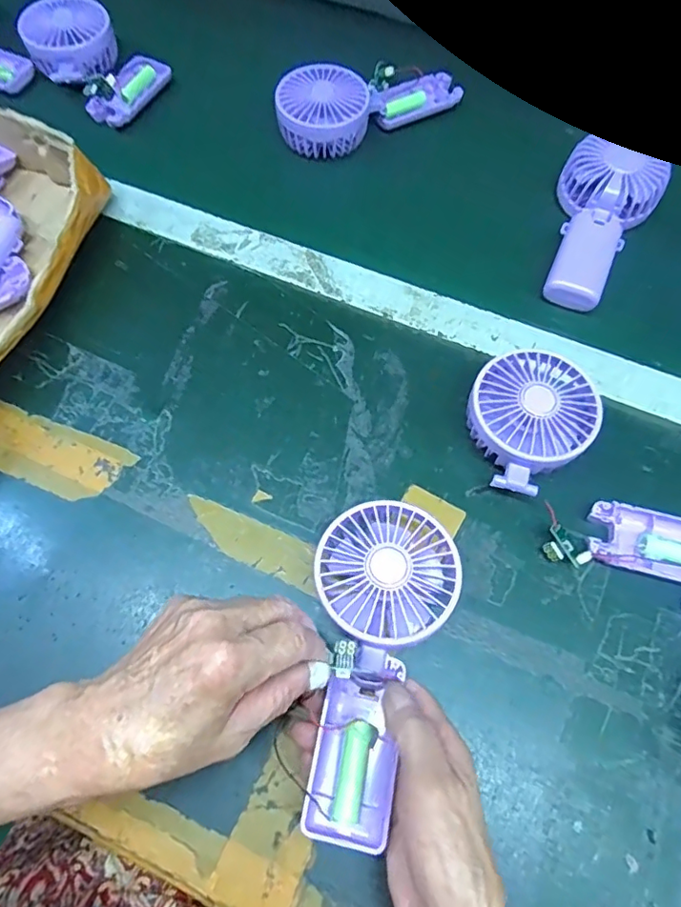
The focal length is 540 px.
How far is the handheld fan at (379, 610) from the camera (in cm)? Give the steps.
Endpoints: (407, 502), (316, 839)
Physical span ≈ 20.0 cm
Apparent span = √((407 − 316)² + (839 − 502)²) = 349 px
Distance = focal length × physical span / apparent span = 540 × 20.0 / 349 = 30.9 cm
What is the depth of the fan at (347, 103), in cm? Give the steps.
Endpoints: (273, 104), (461, 101)
Physical span ≈ 18.5 cm
Apparent span = √((461 − 273)² + (104 − 101)²) = 188 px
Distance = focal length × physical span / apparent span = 540 × 18.5 / 188 = 53.1 cm
